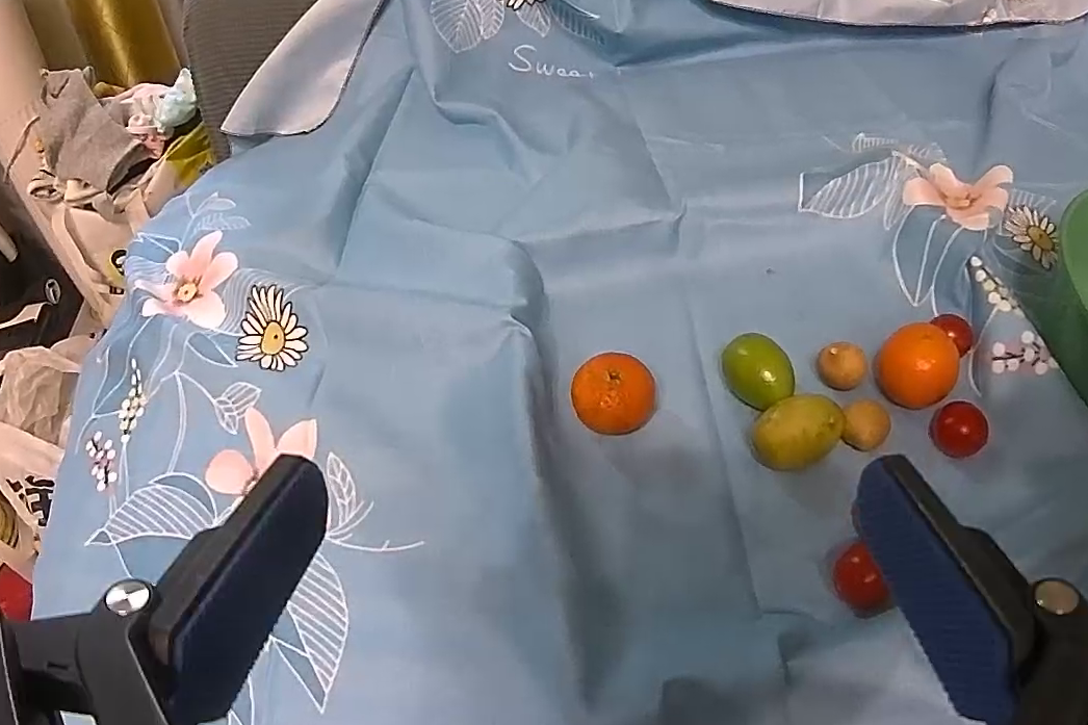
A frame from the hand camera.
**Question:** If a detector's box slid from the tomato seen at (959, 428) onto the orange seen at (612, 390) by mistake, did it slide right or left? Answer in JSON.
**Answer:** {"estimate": "left"}

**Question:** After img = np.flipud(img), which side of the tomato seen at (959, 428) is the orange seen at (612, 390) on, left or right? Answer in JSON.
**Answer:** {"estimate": "left"}

